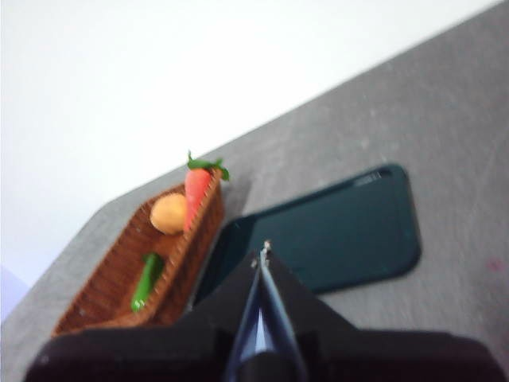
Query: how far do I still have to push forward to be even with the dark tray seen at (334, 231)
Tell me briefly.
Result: Something like 24 centimeters.
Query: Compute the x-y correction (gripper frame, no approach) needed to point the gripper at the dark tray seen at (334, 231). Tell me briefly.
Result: It's 8 centimeters to the right and 11 centimeters down.
